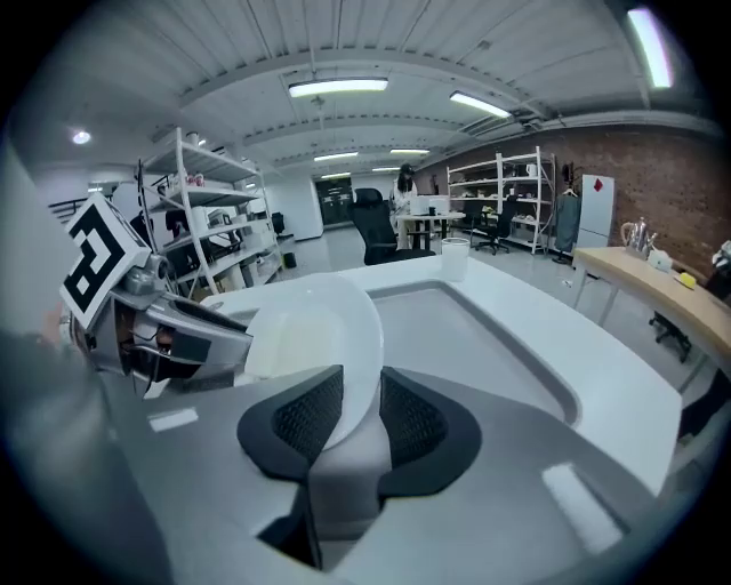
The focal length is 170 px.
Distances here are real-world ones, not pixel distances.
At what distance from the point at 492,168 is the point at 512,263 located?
2.443 metres

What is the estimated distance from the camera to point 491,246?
2.725 meters

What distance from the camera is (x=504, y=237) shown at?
249.6 cm

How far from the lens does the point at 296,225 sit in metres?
5.199

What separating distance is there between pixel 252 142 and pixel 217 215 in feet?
7.132

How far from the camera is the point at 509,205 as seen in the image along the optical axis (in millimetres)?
2338

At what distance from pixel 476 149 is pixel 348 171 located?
3.587 meters

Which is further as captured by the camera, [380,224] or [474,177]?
[474,177]

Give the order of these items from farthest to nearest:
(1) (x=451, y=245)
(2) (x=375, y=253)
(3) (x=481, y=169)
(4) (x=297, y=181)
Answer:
(4) (x=297, y=181), (3) (x=481, y=169), (2) (x=375, y=253), (1) (x=451, y=245)

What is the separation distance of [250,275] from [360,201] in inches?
73.79

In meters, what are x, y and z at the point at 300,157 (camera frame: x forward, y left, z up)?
(3.876, 1.749, 3.537)

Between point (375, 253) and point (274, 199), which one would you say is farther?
point (274, 199)

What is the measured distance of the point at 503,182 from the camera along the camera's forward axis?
2558 mm

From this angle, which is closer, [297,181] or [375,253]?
[375,253]

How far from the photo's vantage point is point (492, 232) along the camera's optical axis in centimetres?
258.0

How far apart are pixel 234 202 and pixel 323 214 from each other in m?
3.257

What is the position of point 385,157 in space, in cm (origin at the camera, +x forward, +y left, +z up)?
(437.1, -60.2, 384.2)

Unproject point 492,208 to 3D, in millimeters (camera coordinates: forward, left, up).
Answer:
(3095, -2823, 1730)

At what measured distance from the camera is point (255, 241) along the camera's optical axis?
2.316 m

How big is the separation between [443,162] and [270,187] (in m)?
5.413

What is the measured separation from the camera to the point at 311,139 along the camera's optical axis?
121.04 inches

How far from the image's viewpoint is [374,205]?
5.047 feet

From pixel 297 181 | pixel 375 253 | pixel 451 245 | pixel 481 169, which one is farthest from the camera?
pixel 297 181
